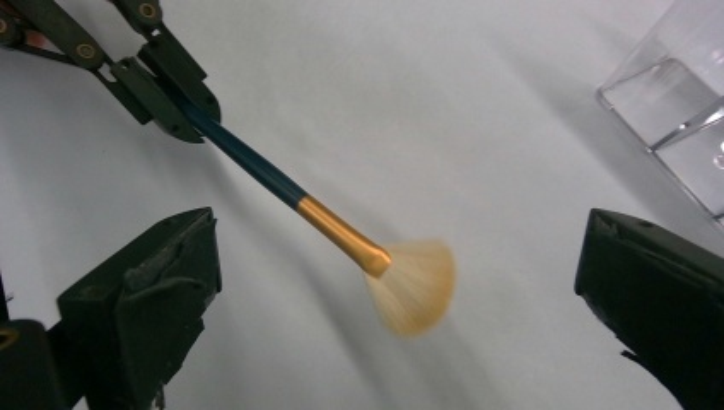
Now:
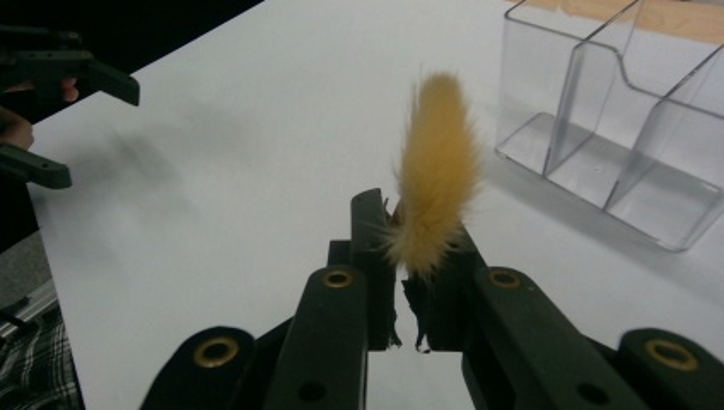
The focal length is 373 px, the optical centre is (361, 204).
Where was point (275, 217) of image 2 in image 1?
[288, 100]
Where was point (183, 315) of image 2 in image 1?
[145, 200]
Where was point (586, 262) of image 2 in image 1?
hidden
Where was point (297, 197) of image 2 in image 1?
[322, 80]
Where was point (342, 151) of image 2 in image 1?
[394, 31]
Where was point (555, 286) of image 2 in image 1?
hidden
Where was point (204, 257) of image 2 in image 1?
hidden
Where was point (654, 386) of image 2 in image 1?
on the gripper
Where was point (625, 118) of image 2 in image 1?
out of view
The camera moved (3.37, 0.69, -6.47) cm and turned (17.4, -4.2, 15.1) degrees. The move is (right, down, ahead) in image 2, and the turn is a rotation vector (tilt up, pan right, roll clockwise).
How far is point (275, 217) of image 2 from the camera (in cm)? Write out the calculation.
Match in image 1: (288, 100)
Lens distortion: small
Corrected for the turn = (288, 100) rotated by (-17.4, 4.2, -15.1) degrees = (309, 233)
Disparity in x = 309 - 275 = 34 px
Pixels from centre = 309 - 361 = -52 px
Depth = (focal length × move right - pixels from centre × move ahead) / disparity = (373 × 3.37 - (-52) × (-6.47)) / 34 = (1257.01 - 336.44) / 34 = 920.57 / 34 = 27.1 cm
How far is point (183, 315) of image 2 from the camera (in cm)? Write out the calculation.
Match in image 1: (145, 200)
Lens distortion: small
Corrected for the turn = (145, 200) rotated by (-17.4, 4.2, -15.1) degrees = (189, 369)
Disparity in y = 369 - 315 = 54 px
Pixels from centre = 369 - 204 = 165 px
Depth = (focal length × move down - pixels from centre × move ahead) / disparity = (373 × 0.69 - 165 × (-6.47)) / 54 = (257.37 - (-1067.55)) / 54 = 1324.92 / 54 = 24.5 cm
